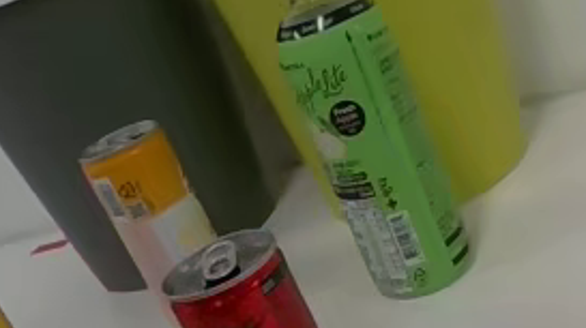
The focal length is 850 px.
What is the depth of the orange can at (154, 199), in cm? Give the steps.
Actual span ≈ 5.0 cm
Endpoints: (114, 222), (187, 182)
Apparent span = √((187 - 114)² + (222 - 182)²) = 83 px
Depth = focal length × actual span / apparent span = 850 × 5.0 / 83 = 51.2 cm
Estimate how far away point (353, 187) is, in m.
0.462
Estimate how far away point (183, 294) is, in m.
0.345
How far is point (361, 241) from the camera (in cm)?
48.5
